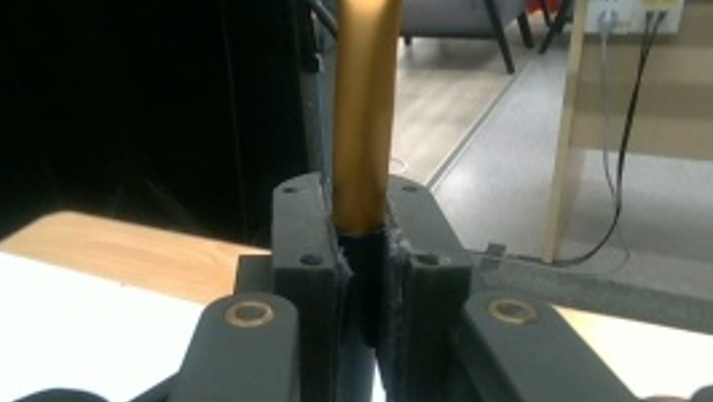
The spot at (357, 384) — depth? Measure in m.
It's about 0.106 m away.

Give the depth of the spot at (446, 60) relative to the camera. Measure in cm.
Roughly 358.6 cm.

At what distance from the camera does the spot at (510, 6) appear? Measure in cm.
The spot at (510, 6) sits about 340.4 cm away.

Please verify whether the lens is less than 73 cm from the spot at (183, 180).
nope

